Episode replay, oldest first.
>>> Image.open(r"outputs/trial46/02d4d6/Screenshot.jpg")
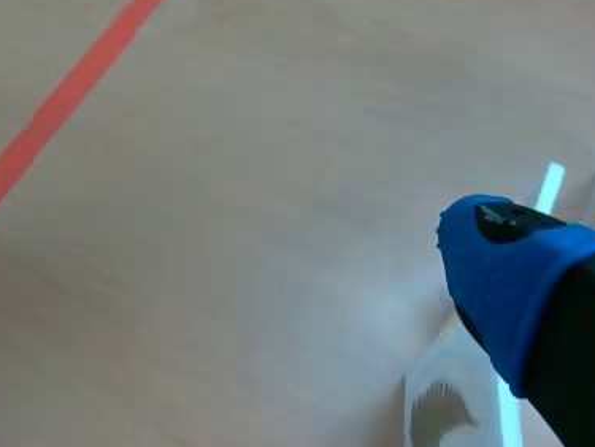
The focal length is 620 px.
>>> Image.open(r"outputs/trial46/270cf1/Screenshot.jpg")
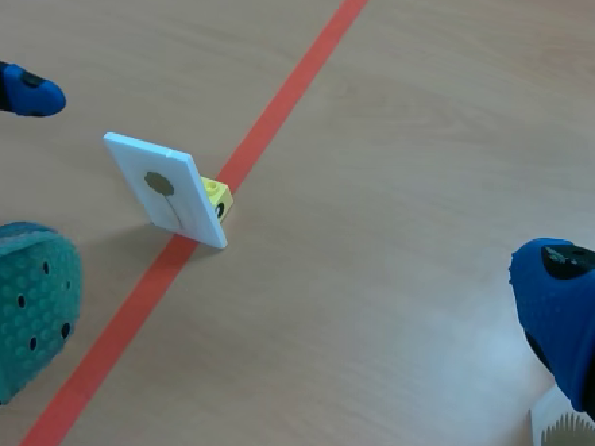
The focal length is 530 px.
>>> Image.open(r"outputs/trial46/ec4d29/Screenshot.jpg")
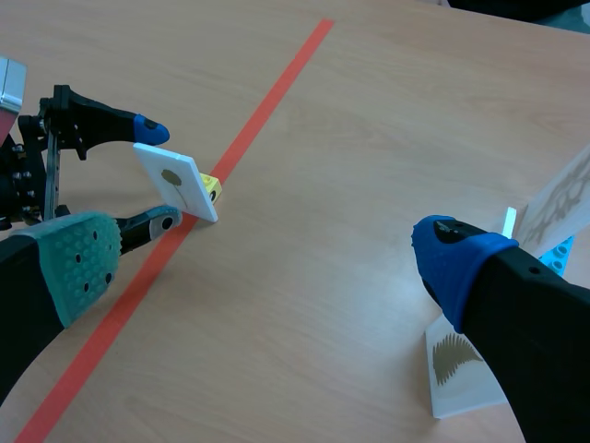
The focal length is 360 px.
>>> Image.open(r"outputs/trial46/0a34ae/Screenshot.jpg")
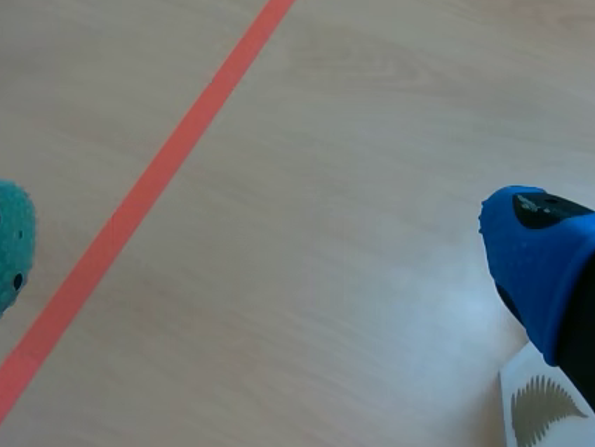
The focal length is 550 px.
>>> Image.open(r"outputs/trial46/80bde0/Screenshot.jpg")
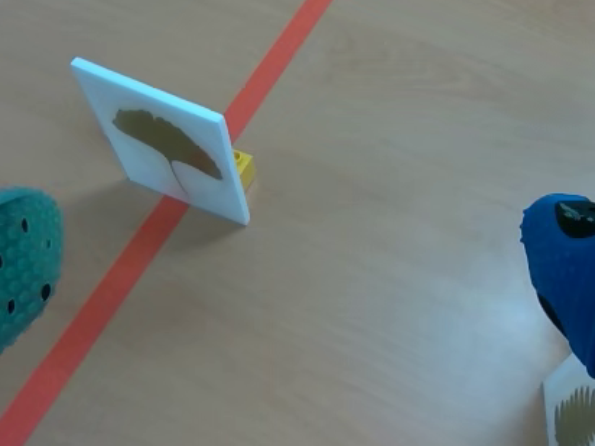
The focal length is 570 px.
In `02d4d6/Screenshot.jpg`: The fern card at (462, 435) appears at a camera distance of 21 cm.
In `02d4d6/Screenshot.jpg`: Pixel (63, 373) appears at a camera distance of 30 cm.
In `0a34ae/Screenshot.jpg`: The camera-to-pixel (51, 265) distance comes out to 35 cm.
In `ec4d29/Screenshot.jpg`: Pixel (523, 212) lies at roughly 35 cm from the camera.
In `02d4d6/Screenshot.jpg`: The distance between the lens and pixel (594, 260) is 9 cm.
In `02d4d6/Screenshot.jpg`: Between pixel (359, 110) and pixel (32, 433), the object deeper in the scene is pixel (359, 110).
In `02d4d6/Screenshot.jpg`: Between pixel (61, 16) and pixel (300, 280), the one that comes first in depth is pixel (300, 280).
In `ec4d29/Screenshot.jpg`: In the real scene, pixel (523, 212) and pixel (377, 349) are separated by 20 cm, point to point.
